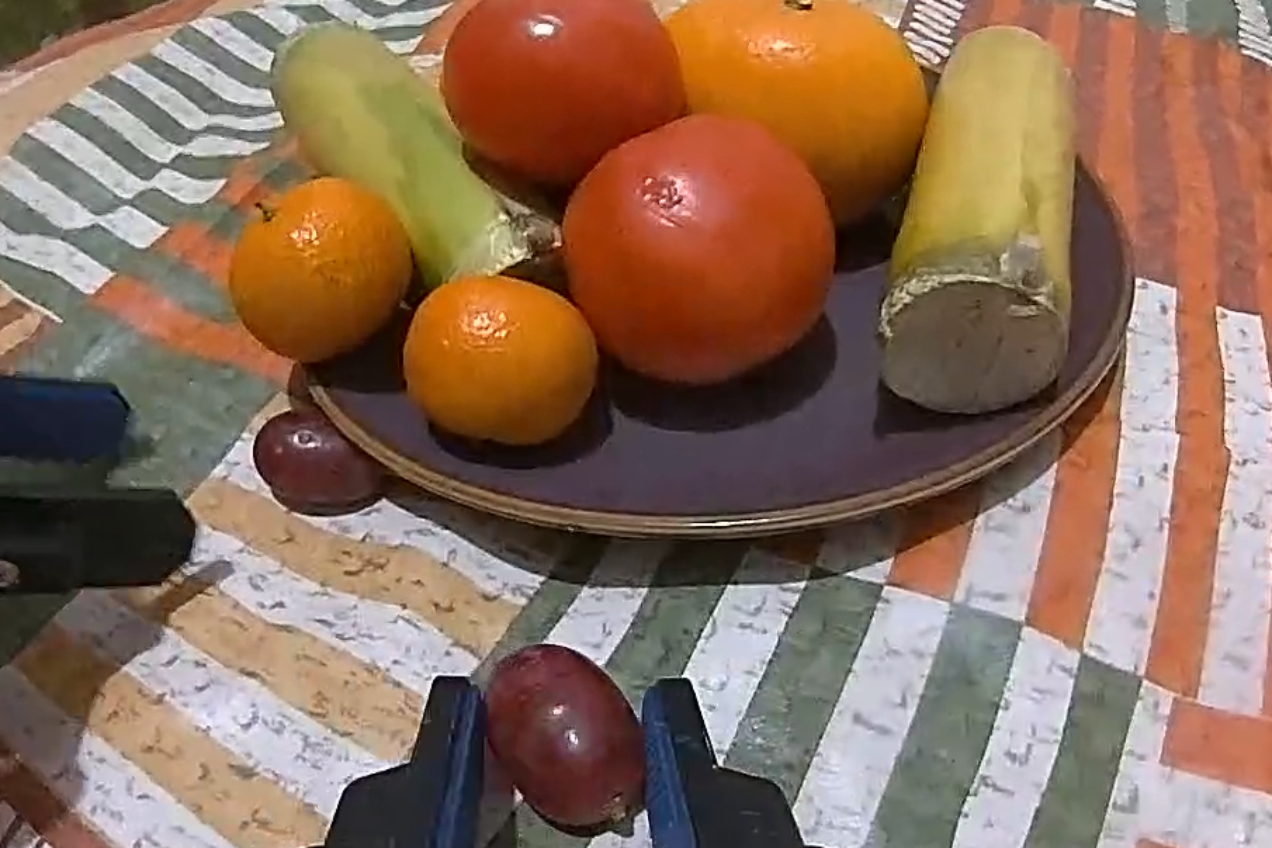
Query: To grasp the dark red fruit at (x=558, y=719), what opening width is needed?
Result: 1.9cm
Query: Measure longest side of the dark red fruit at (x=558, y=719).
(A) 8.7cm
(B) 2.8cm
(C) 6.0cm
(D) 4.1cm
Result: B
Query: Report the depth value at the dark brown plate at (x=807, y=439).
(A) 15.4cm
(B) 9.8cm
Result: A
Query: depth of the dark red fruit at (x=558, y=719)
(A) 11.3cm
(B) 17.5cm
Result: A
